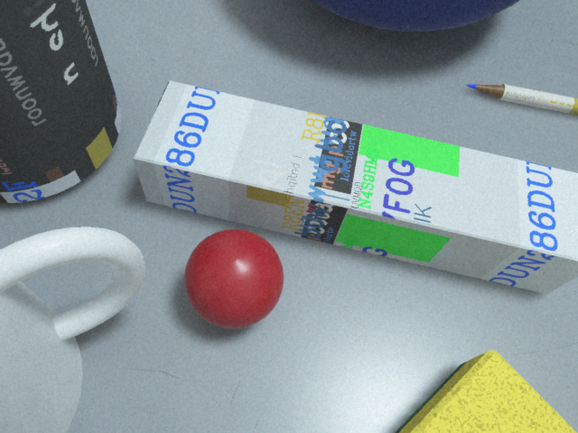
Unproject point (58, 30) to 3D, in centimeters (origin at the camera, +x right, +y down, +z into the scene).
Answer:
(-8.0, -6.5, 16.4)

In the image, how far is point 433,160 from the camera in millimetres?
207

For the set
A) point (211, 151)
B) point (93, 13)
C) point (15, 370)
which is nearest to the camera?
point (15, 370)

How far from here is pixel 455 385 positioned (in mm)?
172

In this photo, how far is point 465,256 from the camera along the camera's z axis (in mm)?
206

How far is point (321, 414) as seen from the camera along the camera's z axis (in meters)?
0.187

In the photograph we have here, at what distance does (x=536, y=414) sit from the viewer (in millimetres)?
168

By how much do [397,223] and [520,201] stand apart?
55 millimetres

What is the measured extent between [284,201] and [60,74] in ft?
0.320

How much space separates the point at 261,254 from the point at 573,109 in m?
0.215

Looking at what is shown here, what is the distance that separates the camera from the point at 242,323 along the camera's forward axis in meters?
0.178

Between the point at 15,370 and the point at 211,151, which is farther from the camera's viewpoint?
the point at 211,151

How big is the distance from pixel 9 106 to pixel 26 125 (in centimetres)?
1.2

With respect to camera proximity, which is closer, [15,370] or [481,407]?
[15,370]

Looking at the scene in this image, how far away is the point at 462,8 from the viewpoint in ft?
0.777

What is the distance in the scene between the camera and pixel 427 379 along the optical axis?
0.197 metres

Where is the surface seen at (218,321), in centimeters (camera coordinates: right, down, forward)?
(-2.7, 4.0, 17.7)
